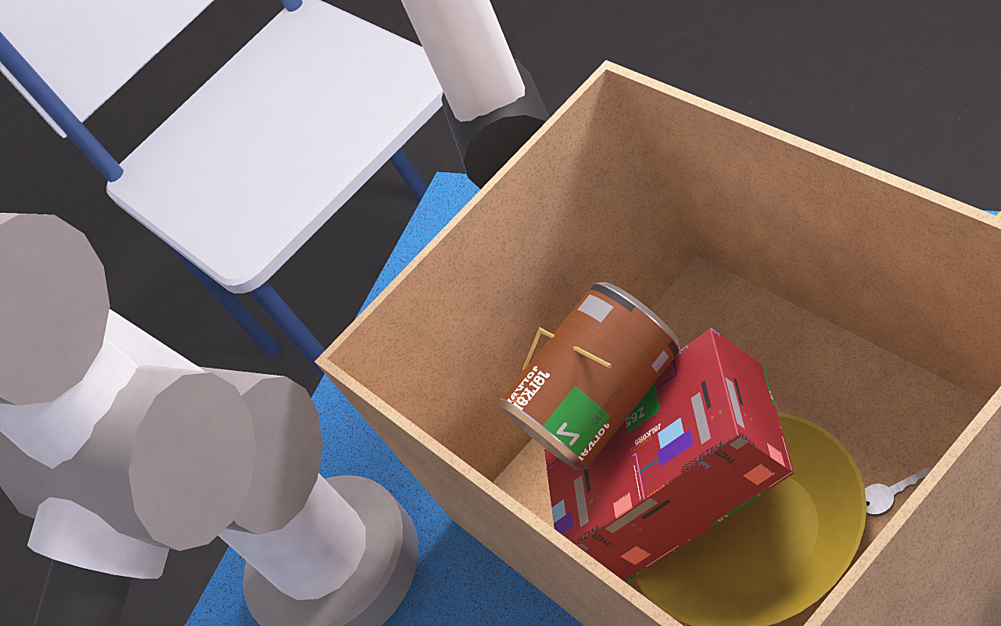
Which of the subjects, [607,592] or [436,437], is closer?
[607,592]

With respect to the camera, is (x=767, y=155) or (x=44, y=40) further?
(x=44, y=40)

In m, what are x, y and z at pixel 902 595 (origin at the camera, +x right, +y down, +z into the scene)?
(0.211, 0.148, 0.760)

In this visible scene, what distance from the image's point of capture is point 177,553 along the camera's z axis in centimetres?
229.2

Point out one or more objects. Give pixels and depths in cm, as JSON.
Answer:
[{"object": "hex key", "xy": [575, 348], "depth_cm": 95.1}]

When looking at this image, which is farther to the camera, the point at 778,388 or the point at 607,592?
the point at 778,388

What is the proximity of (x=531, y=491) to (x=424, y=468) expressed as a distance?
14.6cm

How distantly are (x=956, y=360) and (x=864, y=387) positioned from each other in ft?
0.261

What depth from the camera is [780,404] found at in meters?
1.066

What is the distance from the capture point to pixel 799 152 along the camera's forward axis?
916 millimetres

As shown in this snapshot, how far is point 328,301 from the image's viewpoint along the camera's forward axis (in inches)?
98.55

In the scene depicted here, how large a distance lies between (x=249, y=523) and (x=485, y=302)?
230mm

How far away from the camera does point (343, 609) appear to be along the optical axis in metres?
1.076

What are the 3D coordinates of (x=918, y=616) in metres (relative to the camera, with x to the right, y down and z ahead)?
(0.226, 0.164, 0.783)

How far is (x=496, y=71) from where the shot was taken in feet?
3.464

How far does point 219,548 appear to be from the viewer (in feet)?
7.424

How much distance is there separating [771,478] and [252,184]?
122.7cm

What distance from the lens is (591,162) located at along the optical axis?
106.0 cm
